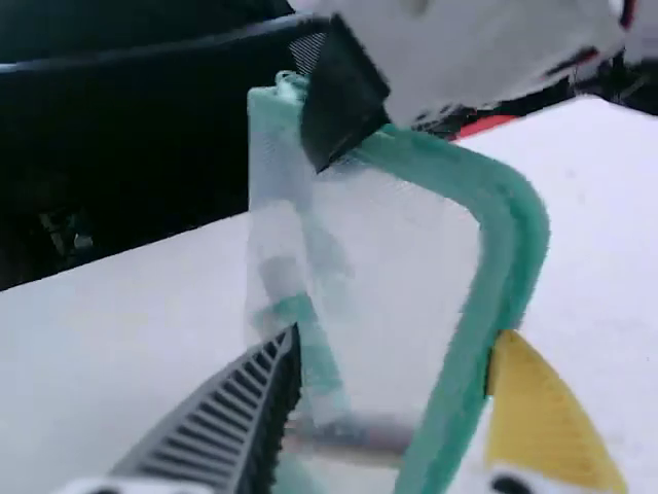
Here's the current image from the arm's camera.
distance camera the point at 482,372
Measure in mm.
131 mm
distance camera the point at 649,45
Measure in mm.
2103 mm
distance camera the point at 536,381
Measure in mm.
105 mm
